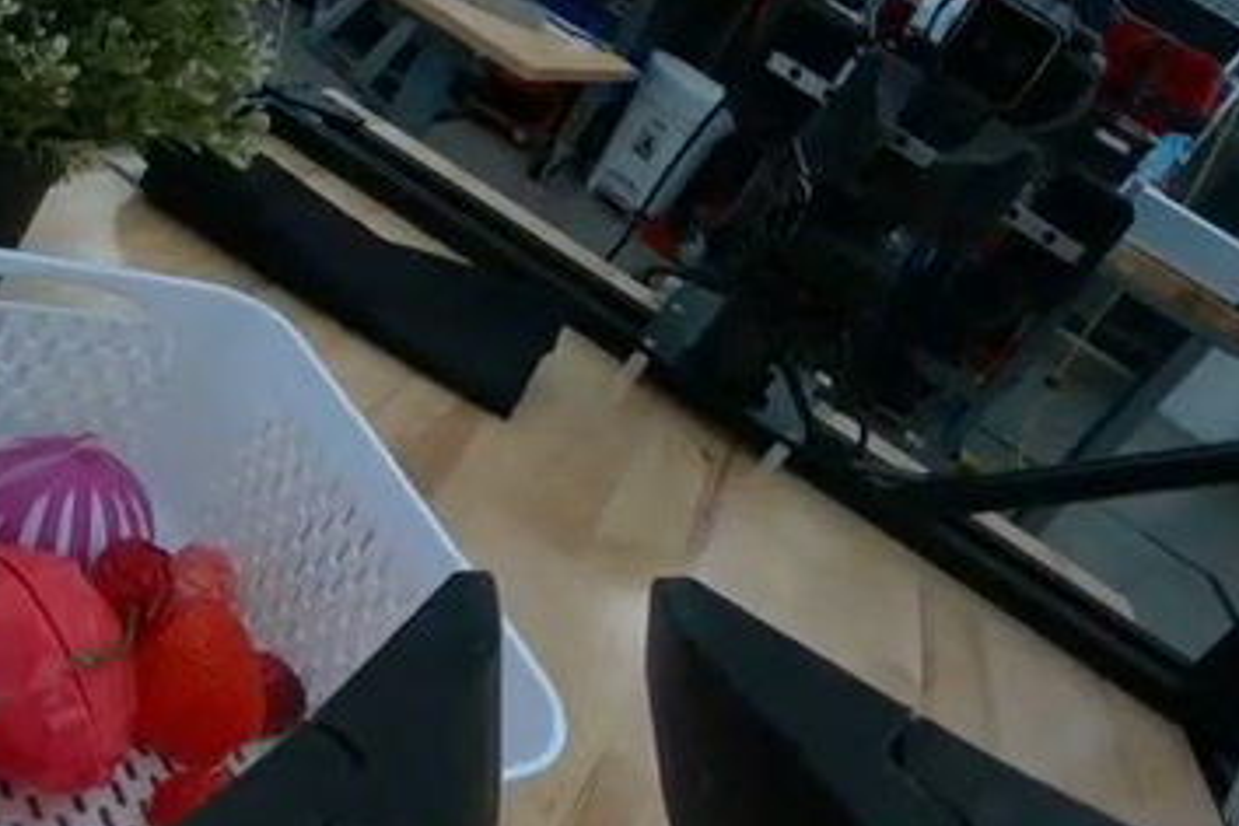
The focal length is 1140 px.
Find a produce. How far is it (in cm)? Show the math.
Position in the image: (22, 645)
Opposite edges: (11, 777), (49, 553)
Size in the image = √((49 - 11)² + (777 - 553)²) = 227 px
Actual size ≈ 5.3 cm
Depth = focal length × actual size / size in the image = 1140 × 5.3 / 227 = 26.6 cm
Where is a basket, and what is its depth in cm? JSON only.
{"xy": [155, 362], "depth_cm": 35.9}
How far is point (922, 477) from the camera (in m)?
0.735
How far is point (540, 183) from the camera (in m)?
3.572
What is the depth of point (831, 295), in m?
0.705
